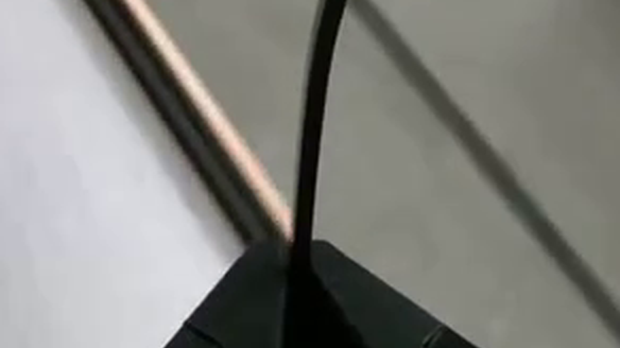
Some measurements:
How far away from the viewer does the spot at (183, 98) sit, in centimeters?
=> About 45 cm.
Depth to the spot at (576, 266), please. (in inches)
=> The camera is 65 in from the spot at (576, 266).
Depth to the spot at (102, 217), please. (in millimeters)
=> 402 mm.
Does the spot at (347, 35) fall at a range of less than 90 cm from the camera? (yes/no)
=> No.
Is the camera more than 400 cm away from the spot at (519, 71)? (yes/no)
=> No.
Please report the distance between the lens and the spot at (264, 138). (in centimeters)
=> Roughly 153 cm.
